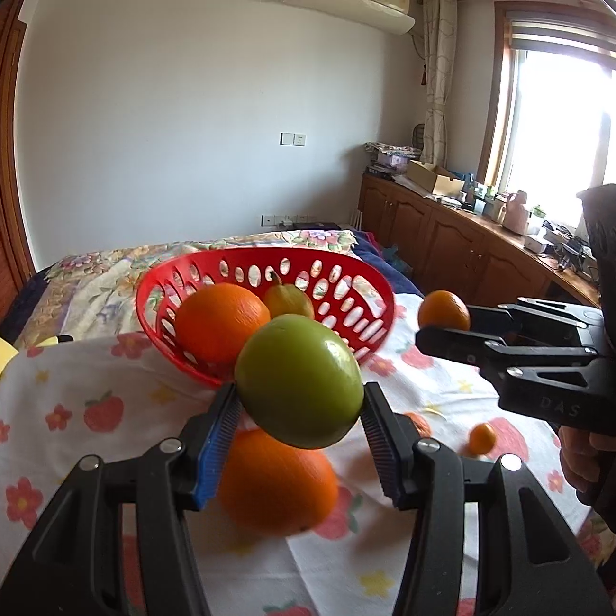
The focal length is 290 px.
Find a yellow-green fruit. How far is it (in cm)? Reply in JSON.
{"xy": [298, 377], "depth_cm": 10.0}
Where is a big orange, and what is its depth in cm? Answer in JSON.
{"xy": [216, 319], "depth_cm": 24.9}
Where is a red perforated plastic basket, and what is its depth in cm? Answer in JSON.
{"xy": [329, 275], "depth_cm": 36.1}
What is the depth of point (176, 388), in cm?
28.1
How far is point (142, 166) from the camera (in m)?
1.478
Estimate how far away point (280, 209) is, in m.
2.021
